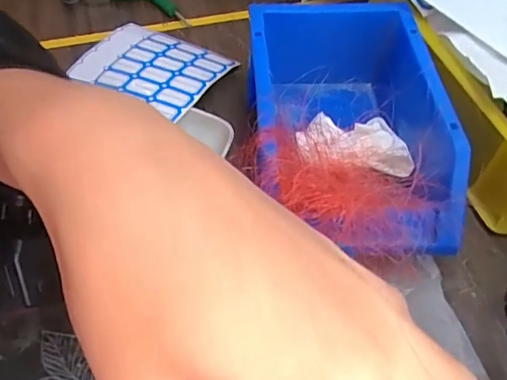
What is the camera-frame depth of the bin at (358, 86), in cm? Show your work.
Edges: (416, 27), (418, 247)
Actual span across the view ≈ 15.3 cm
Apparent span = √((418 − 416)² + (247 − 27)²) = 220 px
Focal length ≈ 480 px
Distance = focal length × actual span / apparent span = 480 × 15.3 / 220 = 33.4 cm
